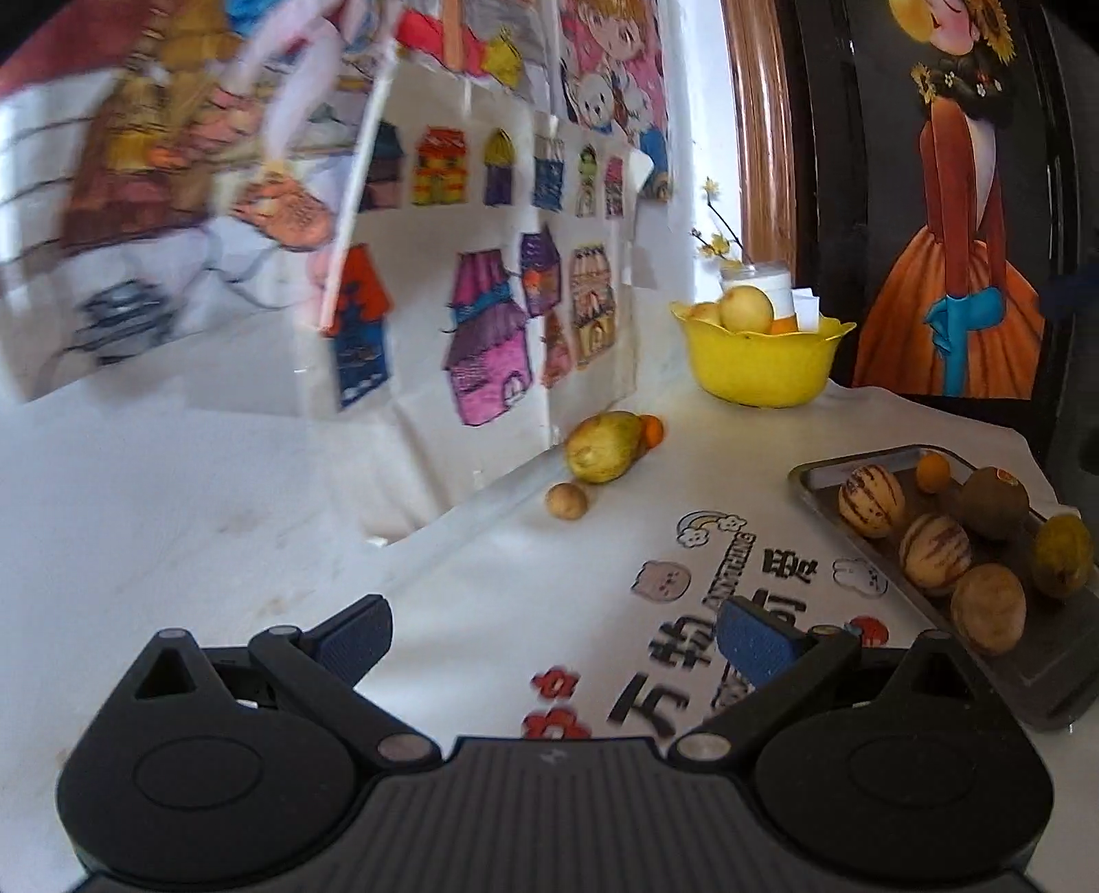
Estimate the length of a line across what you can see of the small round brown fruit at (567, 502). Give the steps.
Physical size: about 3.1 cm
Edge pixels: (545, 502), (588, 502)
Size in pixels = 588 - 545 = 43 px
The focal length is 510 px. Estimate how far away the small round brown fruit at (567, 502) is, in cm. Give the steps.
Distance from the camera = focal length * physical size / size in pixels = 510 * 3.1 / 43 = 36.8 cm
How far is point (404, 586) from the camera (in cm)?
29.6
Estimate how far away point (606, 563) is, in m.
0.31
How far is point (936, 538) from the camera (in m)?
0.23
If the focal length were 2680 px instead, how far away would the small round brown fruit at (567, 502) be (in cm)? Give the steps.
Distance from the camera = focal length * physical size / size in pixels = 2680 * 3.1 / 43 = 193.2 cm
